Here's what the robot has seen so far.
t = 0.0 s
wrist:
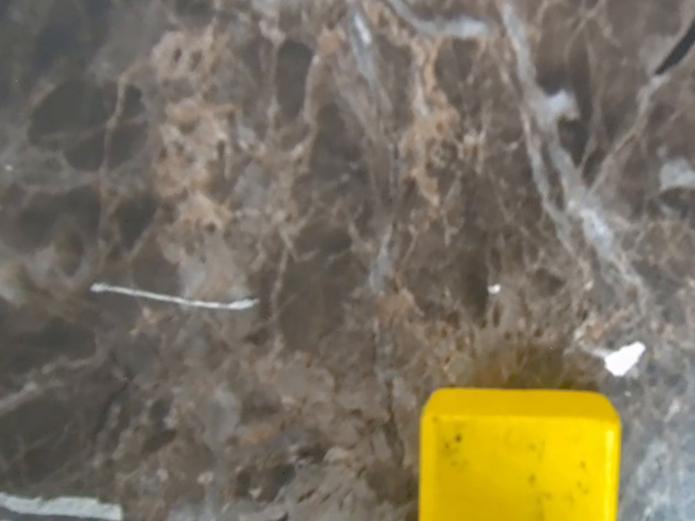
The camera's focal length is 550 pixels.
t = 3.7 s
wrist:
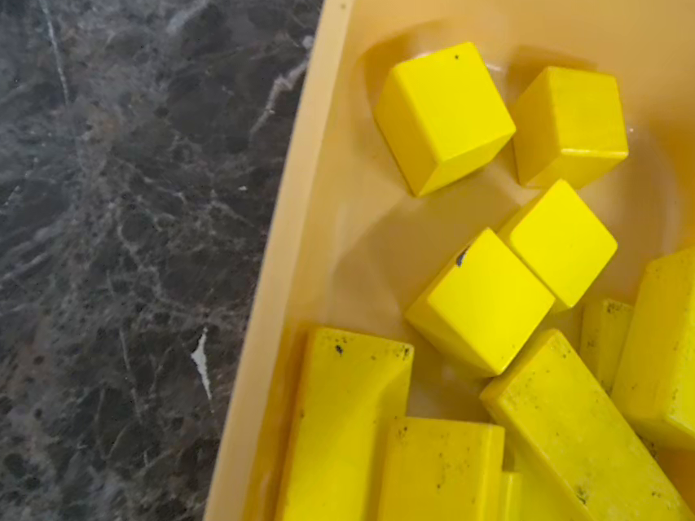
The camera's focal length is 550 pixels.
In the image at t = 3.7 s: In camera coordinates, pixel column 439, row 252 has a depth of 18.9 cm.
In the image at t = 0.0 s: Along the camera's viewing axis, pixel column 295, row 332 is 10.0 cm out.
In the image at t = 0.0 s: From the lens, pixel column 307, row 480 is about 10.0 cm away.
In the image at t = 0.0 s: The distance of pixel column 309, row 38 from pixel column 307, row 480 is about 7.0 cm.
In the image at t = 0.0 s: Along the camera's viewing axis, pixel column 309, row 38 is 9.8 cm out.
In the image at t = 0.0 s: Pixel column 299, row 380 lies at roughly 10.0 cm from the camera.
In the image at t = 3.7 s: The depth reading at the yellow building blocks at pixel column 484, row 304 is 15.5 cm.
